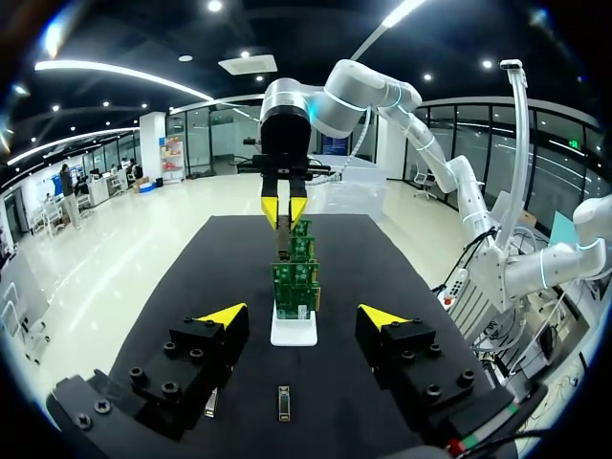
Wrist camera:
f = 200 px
- the point at <425, 271> depth from viewpoint: 1.82 meters
- the point at <297, 393> compared to the point at <182, 245>, nearer: the point at <297, 393>
- camera proximity the point at <458, 347> vs the point at <143, 235>: the point at <458, 347>
- viewer distance to the point at <196, 82>: 3.06 meters
